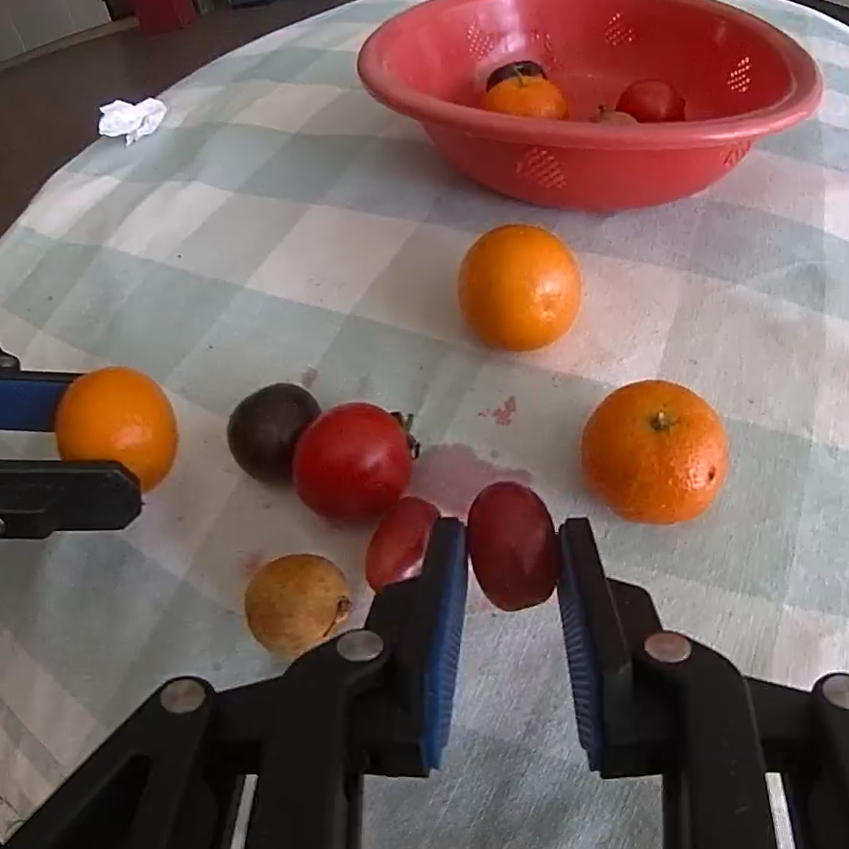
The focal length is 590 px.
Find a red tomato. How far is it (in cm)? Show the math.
Location: (353, 450)
Edges: (292, 461), (411, 461)
Apparent span = 411 - 292 = 119 px
Real span ≈ 3.1 cm
Depth = focal length · real span / apparent span = 590 · 3.1 / 119 = 15.4 cm
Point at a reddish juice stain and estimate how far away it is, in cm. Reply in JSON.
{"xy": [449, 476], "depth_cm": 16.6}
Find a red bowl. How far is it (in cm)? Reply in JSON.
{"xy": [748, 82], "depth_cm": 23.7}
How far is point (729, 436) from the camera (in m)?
0.167
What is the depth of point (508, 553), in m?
0.112
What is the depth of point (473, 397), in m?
0.181
